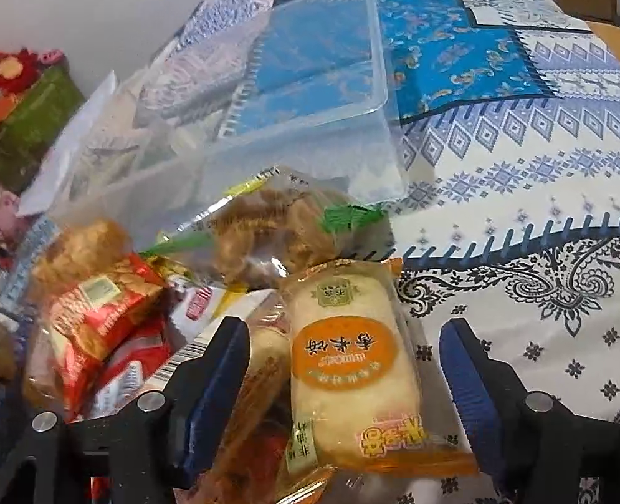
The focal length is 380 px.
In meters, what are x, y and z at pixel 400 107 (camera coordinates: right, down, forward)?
(0.062, -0.101, 0.251)

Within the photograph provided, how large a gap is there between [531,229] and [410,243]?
0.061m

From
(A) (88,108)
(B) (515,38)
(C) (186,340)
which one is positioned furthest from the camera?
(A) (88,108)

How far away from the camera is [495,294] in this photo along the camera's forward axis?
142 mm

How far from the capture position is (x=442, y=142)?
0.715 feet

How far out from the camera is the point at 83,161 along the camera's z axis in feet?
1.384

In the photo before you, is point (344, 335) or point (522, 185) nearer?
point (344, 335)

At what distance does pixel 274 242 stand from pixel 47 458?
0.442 feet

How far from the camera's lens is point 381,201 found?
8.27 inches

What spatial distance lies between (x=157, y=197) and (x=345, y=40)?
0.225m

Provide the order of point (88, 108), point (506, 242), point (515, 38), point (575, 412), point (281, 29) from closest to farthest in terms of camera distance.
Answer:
point (575, 412) < point (506, 242) < point (515, 38) < point (281, 29) < point (88, 108)

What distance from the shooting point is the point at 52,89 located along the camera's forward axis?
4.287ft

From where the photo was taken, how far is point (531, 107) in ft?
0.647

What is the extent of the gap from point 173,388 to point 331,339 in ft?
0.188

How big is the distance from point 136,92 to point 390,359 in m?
0.508

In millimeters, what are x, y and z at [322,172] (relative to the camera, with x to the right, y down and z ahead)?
(6, -40, 190)

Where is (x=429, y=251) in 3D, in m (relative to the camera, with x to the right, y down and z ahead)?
(0.057, 0.000, 0.181)

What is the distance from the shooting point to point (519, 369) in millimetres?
119

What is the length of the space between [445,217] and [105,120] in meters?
0.487

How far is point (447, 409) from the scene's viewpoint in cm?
12.8

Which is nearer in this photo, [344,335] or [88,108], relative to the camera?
[344,335]

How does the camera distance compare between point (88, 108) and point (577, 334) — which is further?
point (88, 108)

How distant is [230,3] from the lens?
0.463 metres
